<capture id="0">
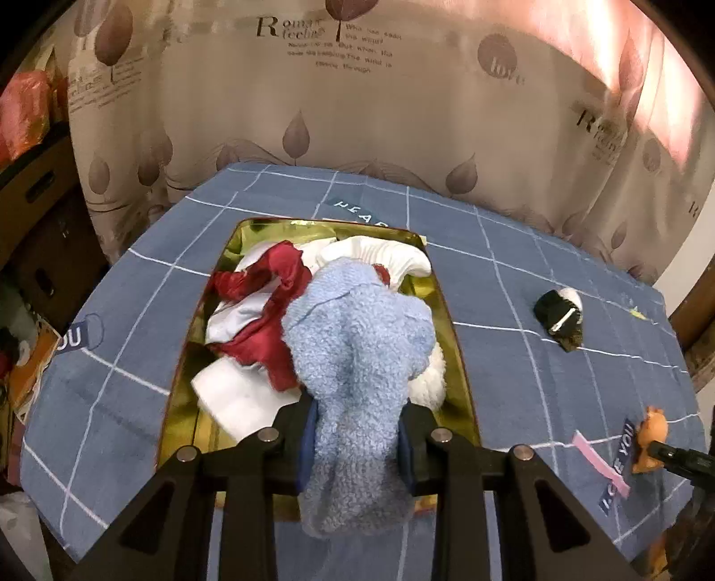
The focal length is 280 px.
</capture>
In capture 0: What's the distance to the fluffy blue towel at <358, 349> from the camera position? 9.7 centimetres
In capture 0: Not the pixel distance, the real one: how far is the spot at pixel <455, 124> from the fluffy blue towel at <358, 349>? 42.6 centimetres
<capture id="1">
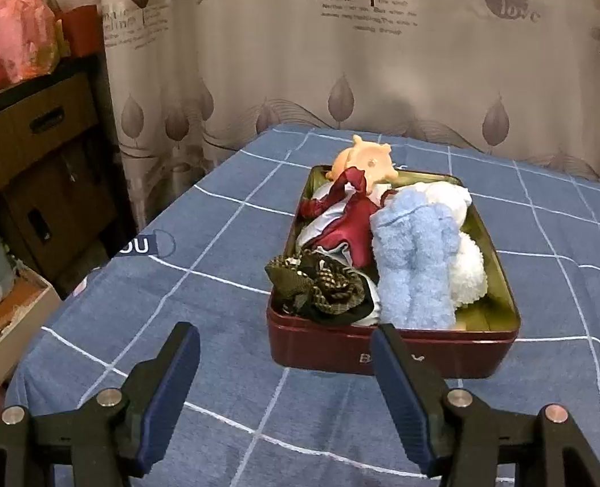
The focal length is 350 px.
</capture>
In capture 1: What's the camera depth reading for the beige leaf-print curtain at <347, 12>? 47.8 centimetres
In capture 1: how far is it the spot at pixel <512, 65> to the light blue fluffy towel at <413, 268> 46.0 centimetres
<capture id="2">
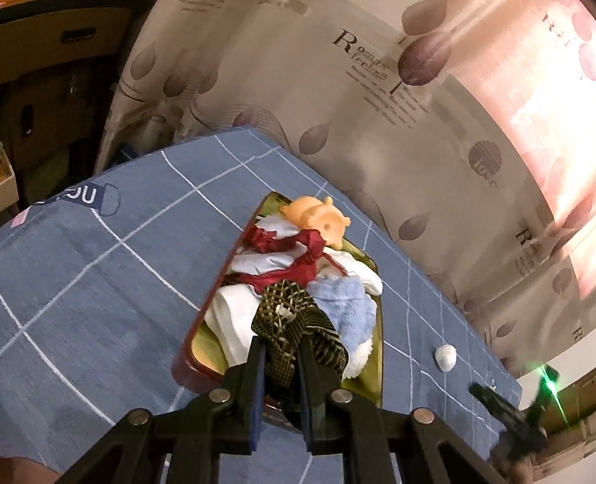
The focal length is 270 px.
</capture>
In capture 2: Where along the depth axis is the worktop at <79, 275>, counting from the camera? 16.2 centimetres
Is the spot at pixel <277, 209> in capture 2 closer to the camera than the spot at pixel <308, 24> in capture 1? yes
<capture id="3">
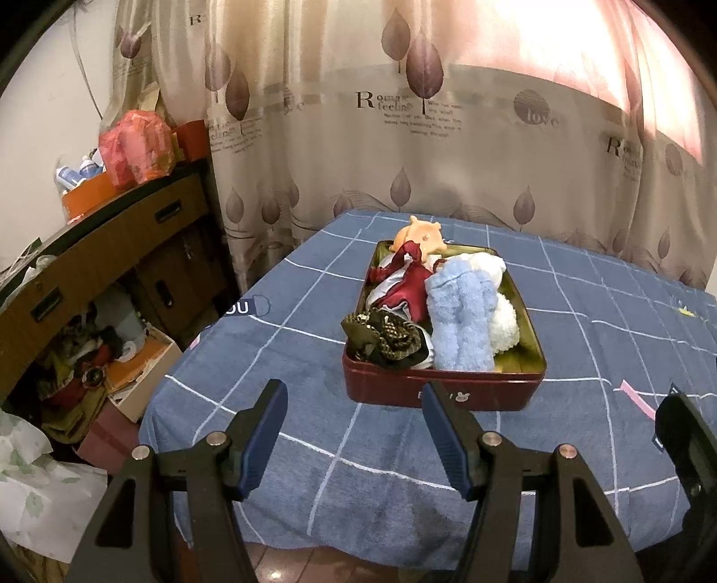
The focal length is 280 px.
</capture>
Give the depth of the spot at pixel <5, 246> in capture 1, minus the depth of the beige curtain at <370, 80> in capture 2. 26.5 centimetres
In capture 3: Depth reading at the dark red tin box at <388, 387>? 21.3 centimetres
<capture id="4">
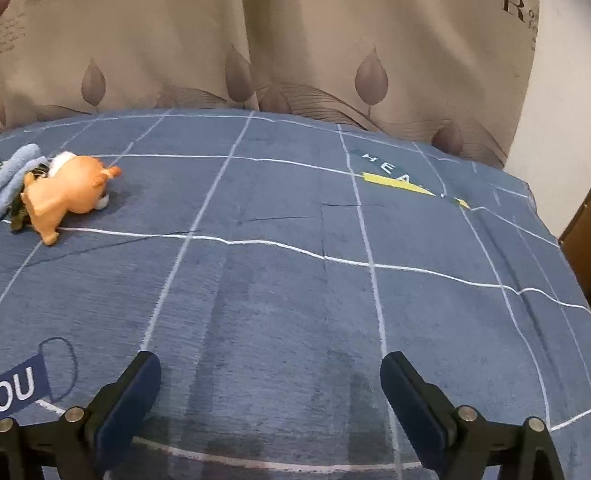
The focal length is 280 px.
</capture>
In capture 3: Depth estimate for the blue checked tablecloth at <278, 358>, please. 28.1 centimetres
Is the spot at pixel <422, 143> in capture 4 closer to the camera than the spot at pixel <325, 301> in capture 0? no
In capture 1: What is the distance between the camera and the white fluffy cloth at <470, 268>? 25.8 centimetres
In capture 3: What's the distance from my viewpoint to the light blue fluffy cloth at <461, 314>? 22.6 centimetres
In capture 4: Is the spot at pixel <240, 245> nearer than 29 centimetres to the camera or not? yes
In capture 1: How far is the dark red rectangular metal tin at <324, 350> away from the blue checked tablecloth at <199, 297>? 12.8 centimetres
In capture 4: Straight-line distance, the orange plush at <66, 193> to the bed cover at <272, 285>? 15.7 centimetres
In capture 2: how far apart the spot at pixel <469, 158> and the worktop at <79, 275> 61.4 centimetres
